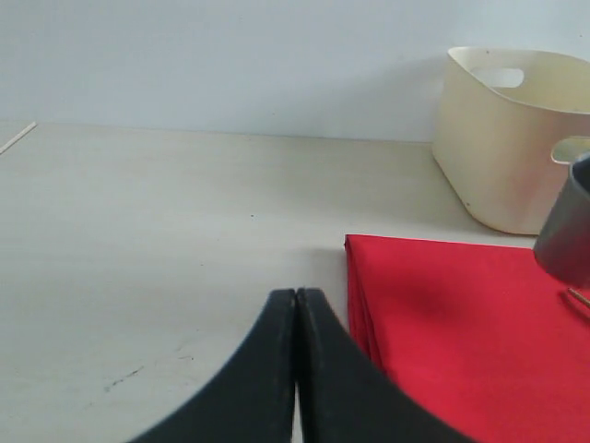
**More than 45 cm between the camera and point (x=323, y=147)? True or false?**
true

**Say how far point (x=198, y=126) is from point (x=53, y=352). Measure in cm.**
around 41.0 cm

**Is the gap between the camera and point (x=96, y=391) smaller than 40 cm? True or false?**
true

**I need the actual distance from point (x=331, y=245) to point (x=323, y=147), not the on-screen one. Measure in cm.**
around 23.7 cm

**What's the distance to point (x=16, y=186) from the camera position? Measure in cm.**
around 51.7 cm

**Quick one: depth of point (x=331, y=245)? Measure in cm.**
around 45.5 cm

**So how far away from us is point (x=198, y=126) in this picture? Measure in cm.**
around 67.4 cm

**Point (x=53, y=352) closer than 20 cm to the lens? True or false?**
false

